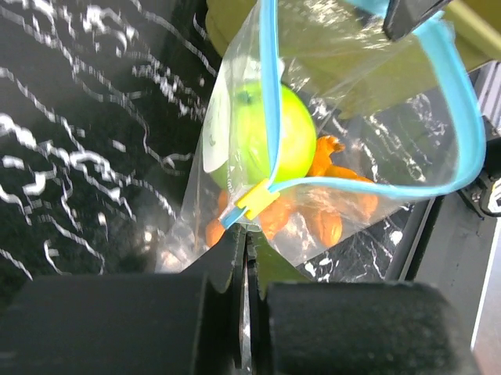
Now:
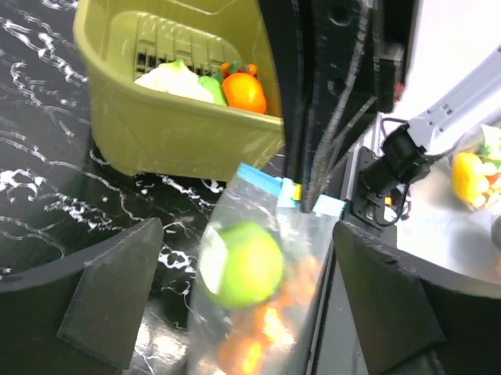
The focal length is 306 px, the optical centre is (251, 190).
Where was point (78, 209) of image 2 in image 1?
[171, 84]
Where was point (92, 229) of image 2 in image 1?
[183, 115]
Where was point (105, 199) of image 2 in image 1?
[202, 82]
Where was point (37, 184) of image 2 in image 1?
[129, 37]
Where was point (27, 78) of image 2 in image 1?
out of view
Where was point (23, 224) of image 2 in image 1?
[106, 81]
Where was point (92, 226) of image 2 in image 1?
[184, 111]
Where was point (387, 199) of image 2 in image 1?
[495, 185]
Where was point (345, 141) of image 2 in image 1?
moved
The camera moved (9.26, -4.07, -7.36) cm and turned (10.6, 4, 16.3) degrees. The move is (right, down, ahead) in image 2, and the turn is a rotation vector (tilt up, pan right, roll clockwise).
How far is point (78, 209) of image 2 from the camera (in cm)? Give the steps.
Same point in image 1: (171, 84)
Lens distortion: small
Corrected for the turn = (171, 84) rotated by (-10.6, -4, -16.3) degrees = (133, 171)
Parallax in x = 133 − 78 = 55 px
Pixels from centre = 133 − 251 = -118 px
Depth = (focal length × move right − pixels from centre × move ahead) ÷ parallax = (306 × 9.26 − (-118) × (-7.36)) ÷ 55 = (2833.56 − 868.48) ÷ 55 = 1965.08 ÷ 55 = 35.7 cm
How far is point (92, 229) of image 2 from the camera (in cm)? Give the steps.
Same point in image 1: (183, 115)
Lens distortion: small
Corrected for the turn = (183, 115) rotated by (-10.6, -4, -16.3) degrees = (152, 196)
Parallax in x = 152 − 92 = 60 px
Pixels from centre = 152 − 251 = -99 px
Depth = (focal length × move right − pixels from centre × move ahead) ÷ parallax = (306 × 9.26 − (-99) × (-7.36)) ÷ 60 = (2833.56 − 728.64) ÷ 60 = 2104.92 ÷ 60 = 35.1 cm
